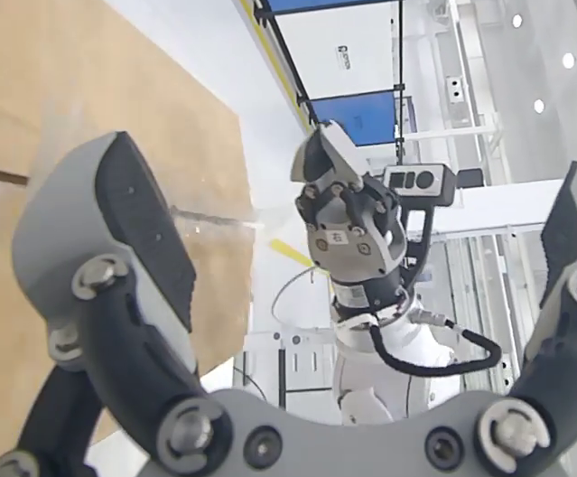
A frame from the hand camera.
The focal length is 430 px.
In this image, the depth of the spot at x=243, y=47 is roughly 9 ft.
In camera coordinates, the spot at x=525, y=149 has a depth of 19 ft.
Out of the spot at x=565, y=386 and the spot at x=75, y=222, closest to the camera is the spot at x=565, y=386.
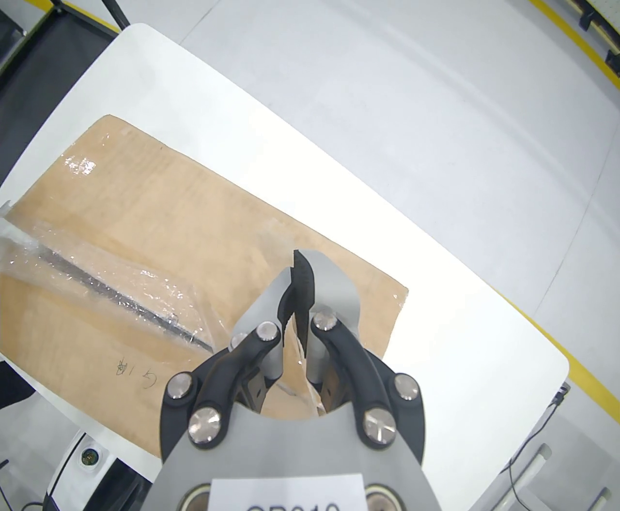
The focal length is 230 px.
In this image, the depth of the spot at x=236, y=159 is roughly 1 ft.
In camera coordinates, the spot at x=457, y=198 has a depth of 3 ft.
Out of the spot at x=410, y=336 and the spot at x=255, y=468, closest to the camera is the spot at x=255, y=468.
